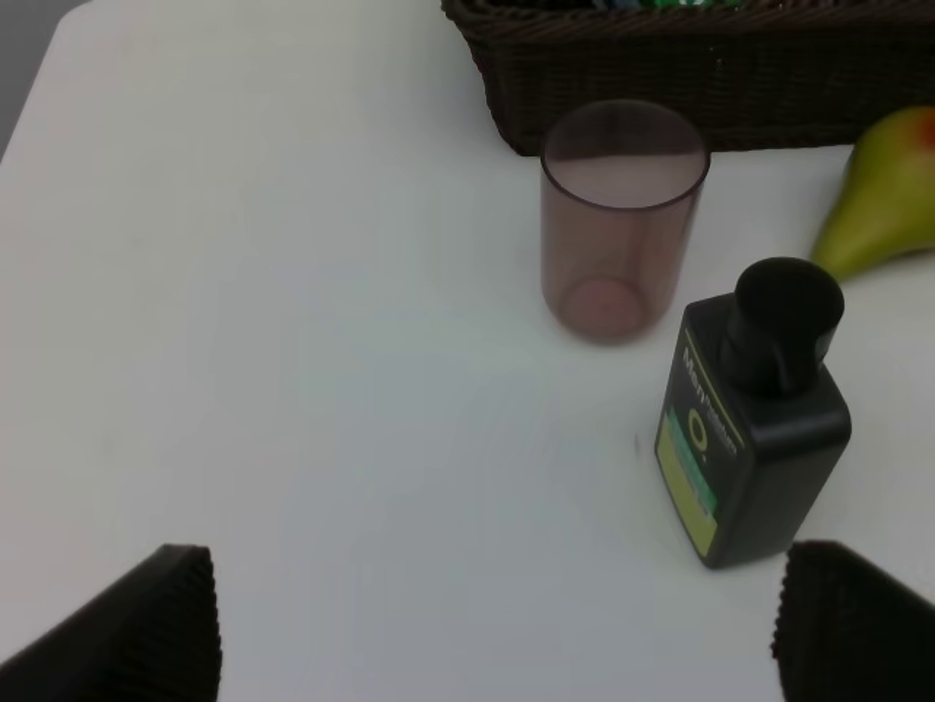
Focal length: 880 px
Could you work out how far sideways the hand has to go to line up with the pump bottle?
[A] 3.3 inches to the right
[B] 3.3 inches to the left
A
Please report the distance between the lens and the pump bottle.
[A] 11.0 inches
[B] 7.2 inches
A
